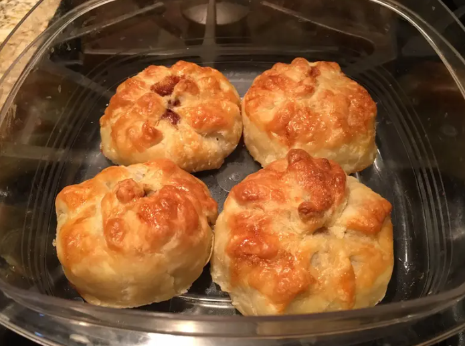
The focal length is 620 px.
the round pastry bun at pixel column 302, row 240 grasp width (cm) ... 9.0
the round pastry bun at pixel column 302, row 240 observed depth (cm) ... 31.4
